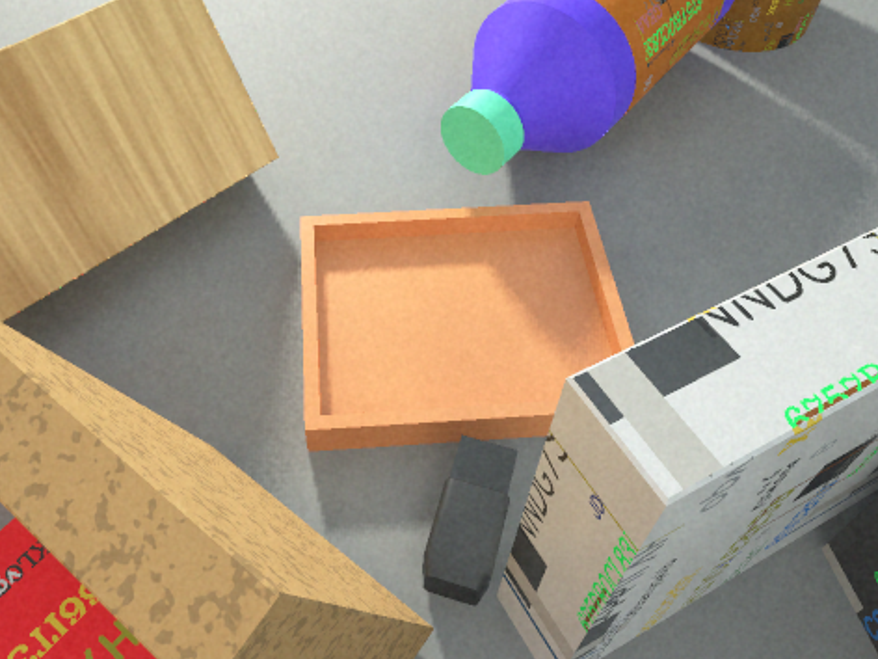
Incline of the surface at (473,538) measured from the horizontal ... 0°
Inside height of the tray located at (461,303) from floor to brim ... 0.009 m
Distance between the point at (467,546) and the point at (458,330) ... 0.085 m
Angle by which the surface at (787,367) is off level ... 0°
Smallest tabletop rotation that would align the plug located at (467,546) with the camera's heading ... 11°
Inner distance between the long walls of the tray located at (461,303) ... 0.083 m
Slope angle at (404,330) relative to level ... 0°
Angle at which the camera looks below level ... 54°
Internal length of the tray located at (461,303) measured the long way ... 0.103 m
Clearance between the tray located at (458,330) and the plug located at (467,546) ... 0.005 m
